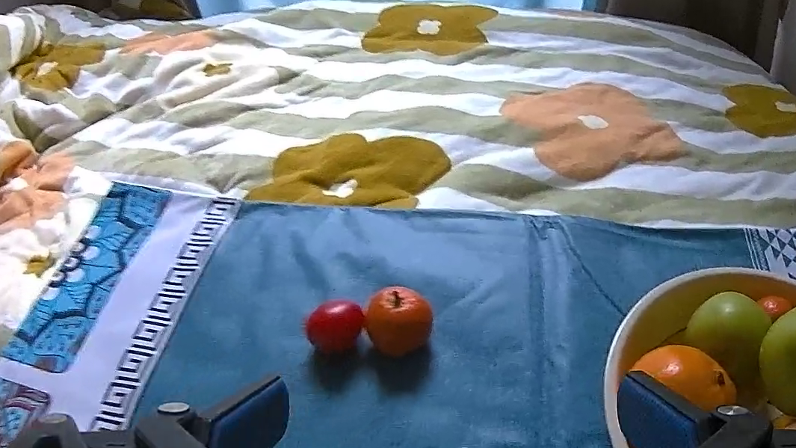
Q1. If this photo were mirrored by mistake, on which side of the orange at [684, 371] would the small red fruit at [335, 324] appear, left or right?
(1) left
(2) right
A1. (2) right

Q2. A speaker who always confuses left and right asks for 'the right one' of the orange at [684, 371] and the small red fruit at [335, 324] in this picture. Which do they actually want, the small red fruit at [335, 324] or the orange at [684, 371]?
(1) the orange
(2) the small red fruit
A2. (2) the small red fruit

